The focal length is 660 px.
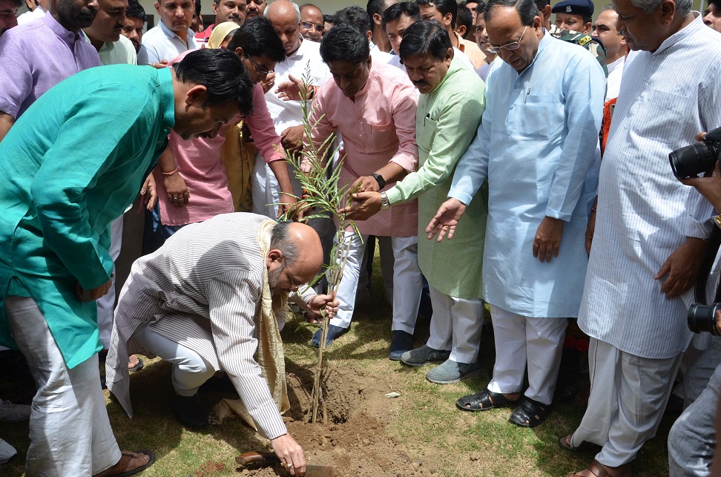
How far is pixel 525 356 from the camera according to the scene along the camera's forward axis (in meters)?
3.78

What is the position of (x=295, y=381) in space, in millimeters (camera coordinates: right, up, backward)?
(-393, -867, -3980)

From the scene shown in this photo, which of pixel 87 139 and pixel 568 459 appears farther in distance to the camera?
pixel 568 459

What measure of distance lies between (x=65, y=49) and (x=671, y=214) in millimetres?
3184

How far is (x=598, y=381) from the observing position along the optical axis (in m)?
3.08

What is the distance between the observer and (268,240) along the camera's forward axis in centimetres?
319

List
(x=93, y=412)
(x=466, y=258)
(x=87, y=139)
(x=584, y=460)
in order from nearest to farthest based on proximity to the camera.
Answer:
(x=87, y=139)
(x=93, y=412)
(x=584, y=460)
(x=466, y=258)

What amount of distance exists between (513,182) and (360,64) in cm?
129

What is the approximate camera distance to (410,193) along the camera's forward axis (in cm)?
384

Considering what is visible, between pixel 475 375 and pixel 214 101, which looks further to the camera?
pixel 475 375

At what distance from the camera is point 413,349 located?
14.9 feet

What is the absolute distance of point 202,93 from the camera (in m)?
2.62

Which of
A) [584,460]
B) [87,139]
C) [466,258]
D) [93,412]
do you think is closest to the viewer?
[87,139]

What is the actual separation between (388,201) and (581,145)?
114 centimetres

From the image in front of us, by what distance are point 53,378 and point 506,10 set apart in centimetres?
268

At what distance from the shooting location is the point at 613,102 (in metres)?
3.77

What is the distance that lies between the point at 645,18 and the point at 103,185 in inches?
90.6

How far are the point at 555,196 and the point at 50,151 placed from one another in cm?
233

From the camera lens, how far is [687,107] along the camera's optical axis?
2683 millimetres

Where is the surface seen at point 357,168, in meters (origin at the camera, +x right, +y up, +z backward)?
(-0.02, 0.49, -4.56)

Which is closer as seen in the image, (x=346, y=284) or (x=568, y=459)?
(x=568, y=459)

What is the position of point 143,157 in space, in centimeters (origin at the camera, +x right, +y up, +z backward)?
(-89, 33, -269)

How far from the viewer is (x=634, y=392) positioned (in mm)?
2925
